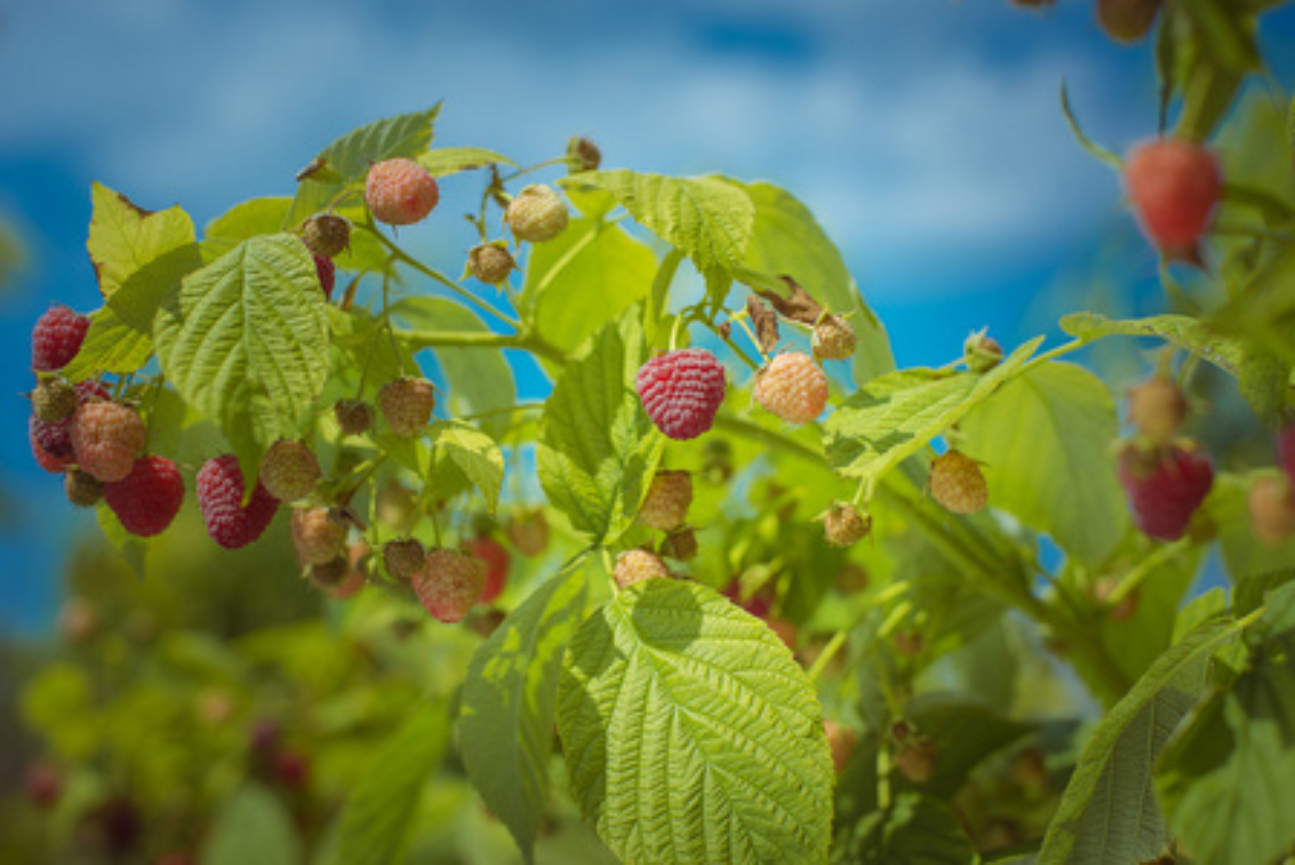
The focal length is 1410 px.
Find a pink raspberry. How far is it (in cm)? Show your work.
Location: (229, 503)
Opposite edges: (209, 459), (252, 540)
Span in the image = sqrt((252 - 209)**2 + (540 - 459)**2) = 92 px
Physical span ~ 2.4 cm
Distance = focal length * physical span / span in the image = 1410 * 2.4 / 92 = 36.8 cm
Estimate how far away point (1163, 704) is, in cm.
33.8
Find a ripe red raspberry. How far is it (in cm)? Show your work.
Location: (1172, 191)
Opposite edges: (1163, 139), (1183, 255)
Span in the image = sqrt((1183 - 1163)**2 + (255 - 139)**2) = 118 px
Physical span ~ 2.0 cm
Distance = focal length * physical span / span in the image = 1410 * 2.0 / 118 = 23.9 cm
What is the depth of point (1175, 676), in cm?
33.7
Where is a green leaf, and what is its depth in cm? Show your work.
Location: (249, 341)
Opposite edges: (243, 468), (261, 237)
Span in the image = sqrt((261 - 243)**2 + (468 - 237)**2) = 232 px
Physical span ~ 5.4 cm
Distance = focal length * physical span / span in the image = 1410 * 5.4 / 232 = 32.8 cm
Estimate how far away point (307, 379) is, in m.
0.33
